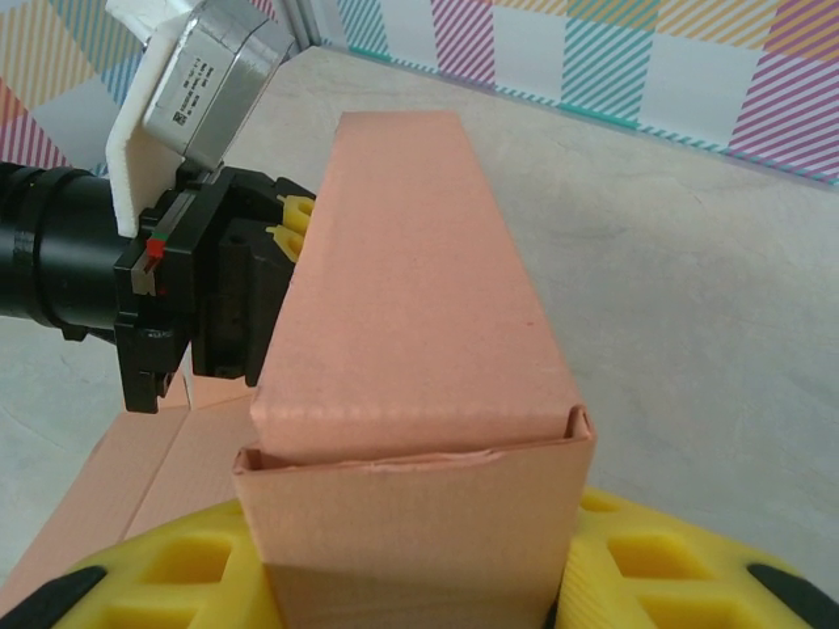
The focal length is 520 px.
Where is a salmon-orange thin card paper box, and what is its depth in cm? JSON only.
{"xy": [412, 478], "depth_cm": 5.6}
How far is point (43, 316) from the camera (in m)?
0.181
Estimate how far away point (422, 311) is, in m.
0.072
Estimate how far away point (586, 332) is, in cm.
36.2
